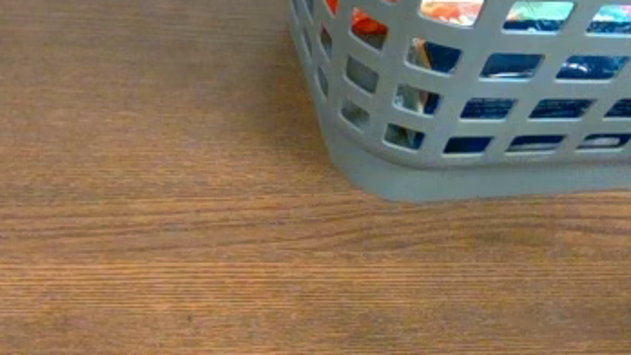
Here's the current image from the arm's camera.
What's the range from the camera to pixel (x=510, y=24)? No need to be exact.
0.22 m
Who is nearer to the camera, pixel (x=514, y=133) or pixel (x=97, y=26)?
pixel (x=514, y=133)
What distance separates pixel (x=374, y=334) from the camera? No need to be exact.
0.25 m
What's the distance to pixel (x=555, y=292) from the camera position? No need to be exact.
0.28 m
Distance from pixel (x=514, y=133) to pixel (x=479, y=259)? No need to be exact.
0.07 m
